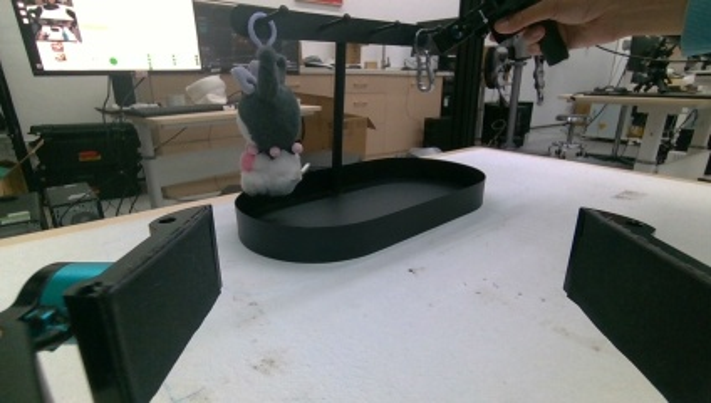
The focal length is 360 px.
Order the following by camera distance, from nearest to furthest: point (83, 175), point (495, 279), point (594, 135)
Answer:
point (495, 279) → point (83, 175) → point (594, 135)

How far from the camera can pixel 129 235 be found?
32.3 centimetres

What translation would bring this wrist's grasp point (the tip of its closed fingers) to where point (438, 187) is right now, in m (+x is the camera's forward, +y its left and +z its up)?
(0.350, -0.096, 0.023)

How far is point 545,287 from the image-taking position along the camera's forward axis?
0.242m

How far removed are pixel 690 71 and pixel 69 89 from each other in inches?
146.29

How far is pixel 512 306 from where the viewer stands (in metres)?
0.222

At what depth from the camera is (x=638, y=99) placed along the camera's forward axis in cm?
165.2

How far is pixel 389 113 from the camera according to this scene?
329.6cm

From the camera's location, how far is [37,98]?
2.406 meters

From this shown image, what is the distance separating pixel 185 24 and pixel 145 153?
1.939ft

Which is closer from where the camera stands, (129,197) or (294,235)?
(294,235)

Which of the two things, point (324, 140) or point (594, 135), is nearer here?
point (324, 140)

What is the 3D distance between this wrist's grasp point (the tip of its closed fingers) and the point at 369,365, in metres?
0.097

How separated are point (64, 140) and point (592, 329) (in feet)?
8.989

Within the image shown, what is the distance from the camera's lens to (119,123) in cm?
231.5

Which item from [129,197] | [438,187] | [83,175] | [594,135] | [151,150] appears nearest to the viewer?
[438,187]

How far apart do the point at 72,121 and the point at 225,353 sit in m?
3.089

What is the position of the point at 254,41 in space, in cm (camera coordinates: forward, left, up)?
(30.1, 8.3, 13.2)

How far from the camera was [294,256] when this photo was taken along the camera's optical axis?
274mm

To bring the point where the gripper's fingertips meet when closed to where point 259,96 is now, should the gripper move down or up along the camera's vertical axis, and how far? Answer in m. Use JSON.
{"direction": "up", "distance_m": 0.092}

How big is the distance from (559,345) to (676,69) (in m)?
2.402

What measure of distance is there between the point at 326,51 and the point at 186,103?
147.7cm

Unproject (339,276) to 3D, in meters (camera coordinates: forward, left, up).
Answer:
(0.255, 0.010, -0.053)

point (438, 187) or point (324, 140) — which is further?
point (324, 140)

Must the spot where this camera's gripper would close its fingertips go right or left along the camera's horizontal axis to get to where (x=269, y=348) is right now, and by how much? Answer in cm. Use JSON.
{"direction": "left", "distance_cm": 5.4}

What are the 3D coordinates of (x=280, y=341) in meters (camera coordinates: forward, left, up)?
(0.191, 0.039, -0.075)

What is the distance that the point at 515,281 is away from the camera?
251 millimetres
